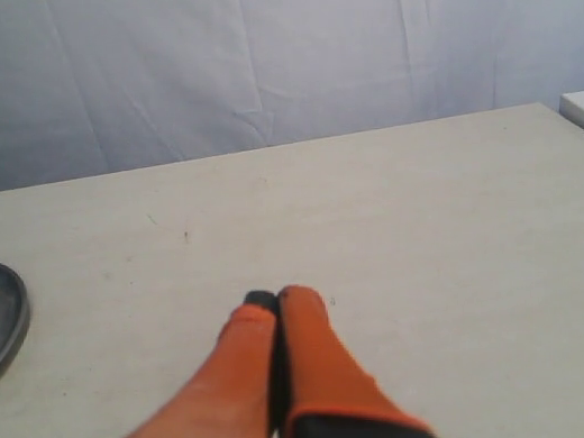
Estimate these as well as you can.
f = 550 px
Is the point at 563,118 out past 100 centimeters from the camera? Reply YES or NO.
NO

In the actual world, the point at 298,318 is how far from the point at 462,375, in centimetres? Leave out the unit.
28.3

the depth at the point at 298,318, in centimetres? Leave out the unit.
10.1

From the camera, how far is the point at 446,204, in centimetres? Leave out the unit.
51.8

